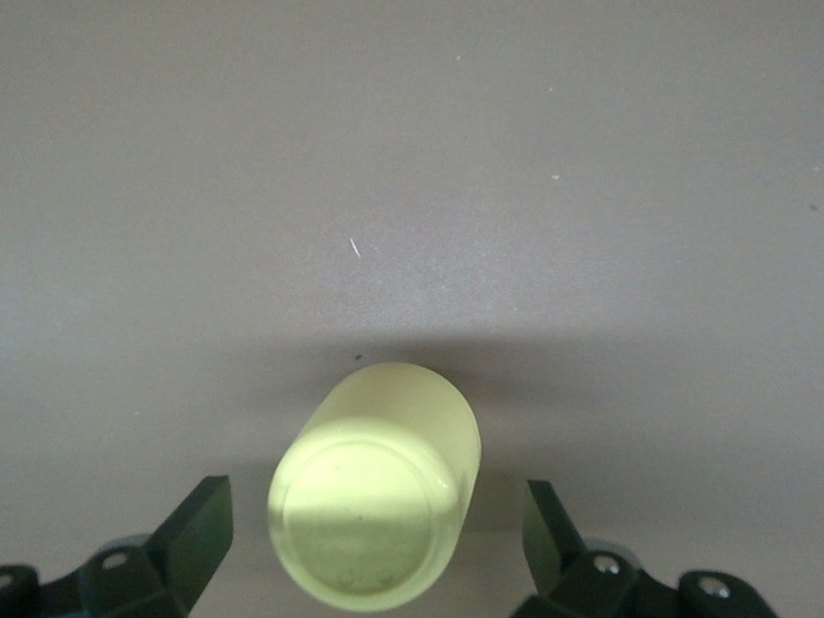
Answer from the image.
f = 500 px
What's the left-right separation from the fingertips to the yellow cup? Reply in plain English.

It comes to 0.1 cm left.

